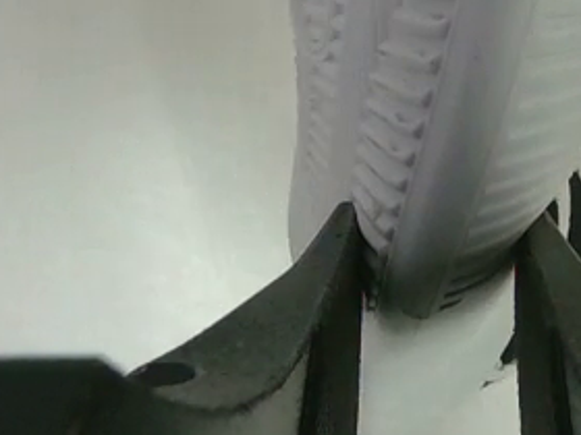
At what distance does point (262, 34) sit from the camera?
34.7 centimetres

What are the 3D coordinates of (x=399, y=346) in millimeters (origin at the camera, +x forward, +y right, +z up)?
(142, 19, -22)

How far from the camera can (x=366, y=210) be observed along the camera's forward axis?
0.422ft

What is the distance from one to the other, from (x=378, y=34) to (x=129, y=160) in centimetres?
26.1

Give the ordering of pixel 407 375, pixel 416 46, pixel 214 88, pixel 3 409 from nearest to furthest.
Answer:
pixel 3 409
pixel 416 46
pixel 407 375
pixel 214 88

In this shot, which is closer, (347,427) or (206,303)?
(347,427)

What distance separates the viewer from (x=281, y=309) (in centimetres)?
9.8

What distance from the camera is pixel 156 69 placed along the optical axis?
13.83 inches

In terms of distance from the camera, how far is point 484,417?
0.379 meters

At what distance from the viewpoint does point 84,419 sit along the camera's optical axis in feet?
0.145

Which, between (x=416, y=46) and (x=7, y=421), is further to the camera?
(x=416, y=46)

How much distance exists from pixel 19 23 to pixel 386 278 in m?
0.268

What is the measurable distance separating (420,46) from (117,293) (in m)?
0.291

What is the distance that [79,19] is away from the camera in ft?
1.142

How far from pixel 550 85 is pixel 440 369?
0.072m

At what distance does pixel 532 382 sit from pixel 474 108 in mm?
40

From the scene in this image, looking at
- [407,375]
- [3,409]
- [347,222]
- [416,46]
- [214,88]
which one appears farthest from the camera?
[214,88]

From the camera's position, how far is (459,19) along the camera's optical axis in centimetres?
9.0

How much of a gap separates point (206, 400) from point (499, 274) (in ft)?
0.245

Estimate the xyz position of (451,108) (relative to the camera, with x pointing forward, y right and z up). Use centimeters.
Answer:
(9.8, 2.0, 1.3)

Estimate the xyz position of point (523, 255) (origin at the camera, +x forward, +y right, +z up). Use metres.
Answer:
(0.117, 0.034, -0.006)

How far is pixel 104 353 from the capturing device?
377mm

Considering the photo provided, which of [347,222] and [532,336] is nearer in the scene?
[532,336]
